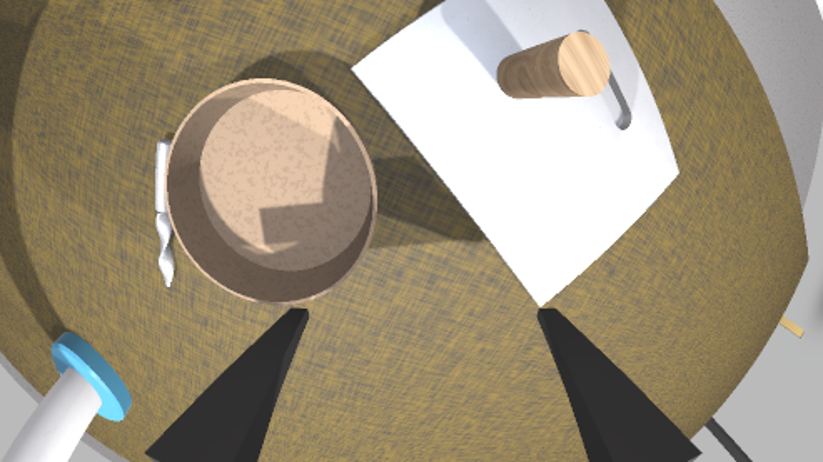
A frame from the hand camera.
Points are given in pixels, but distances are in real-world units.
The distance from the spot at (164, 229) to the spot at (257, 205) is 5.6 centimetres.
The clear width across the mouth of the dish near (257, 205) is 7.9 centimetres.
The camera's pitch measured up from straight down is 22°.
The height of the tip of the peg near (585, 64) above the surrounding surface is 4.6 centimetres.
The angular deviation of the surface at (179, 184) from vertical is 1°.
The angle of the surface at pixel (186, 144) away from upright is 2°.
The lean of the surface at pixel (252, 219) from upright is 90°.
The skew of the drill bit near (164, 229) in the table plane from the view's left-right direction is 76°.
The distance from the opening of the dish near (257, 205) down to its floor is 2.4 centimetres.
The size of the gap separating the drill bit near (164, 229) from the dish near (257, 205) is 1.6 centimetres.
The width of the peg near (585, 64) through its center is 1.9 centimetres.
